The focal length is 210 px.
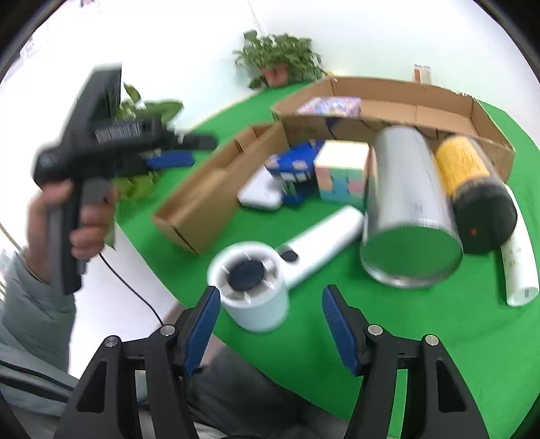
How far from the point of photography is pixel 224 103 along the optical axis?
3.200 feet

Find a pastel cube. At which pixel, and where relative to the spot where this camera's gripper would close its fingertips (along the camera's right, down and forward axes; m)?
(341, 172), offset (0.083, -0.111, 0.109)

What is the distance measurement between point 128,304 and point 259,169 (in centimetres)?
109.4

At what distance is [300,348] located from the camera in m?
0.17

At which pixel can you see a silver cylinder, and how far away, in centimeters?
(405, 209), 13.2 centimeters

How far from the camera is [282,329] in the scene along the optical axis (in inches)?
7.49

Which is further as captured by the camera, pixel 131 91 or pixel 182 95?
pixel 182 95

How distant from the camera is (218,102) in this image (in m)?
0.94

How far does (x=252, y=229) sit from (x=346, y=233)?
5.22 inches

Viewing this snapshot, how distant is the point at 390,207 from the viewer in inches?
5.64

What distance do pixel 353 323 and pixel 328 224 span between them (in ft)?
0.48

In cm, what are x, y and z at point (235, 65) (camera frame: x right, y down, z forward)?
(-21.5, -96.1, 88.6)

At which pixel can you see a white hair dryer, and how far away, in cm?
(290, 257), 19.6 cm

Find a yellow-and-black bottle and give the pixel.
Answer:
[473, 189]

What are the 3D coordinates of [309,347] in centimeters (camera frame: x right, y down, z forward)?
(3.4, 10.5, 17.1)

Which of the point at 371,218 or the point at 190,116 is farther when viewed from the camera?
the point at 190,116

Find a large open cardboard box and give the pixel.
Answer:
[405, 108]

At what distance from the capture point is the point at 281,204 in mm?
301

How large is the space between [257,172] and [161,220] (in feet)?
0.58

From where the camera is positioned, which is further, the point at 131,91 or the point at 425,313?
the point at 131,91

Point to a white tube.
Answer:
(520, 270)

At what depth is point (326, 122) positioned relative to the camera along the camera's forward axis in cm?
30.6

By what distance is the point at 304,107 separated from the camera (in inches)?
17.41
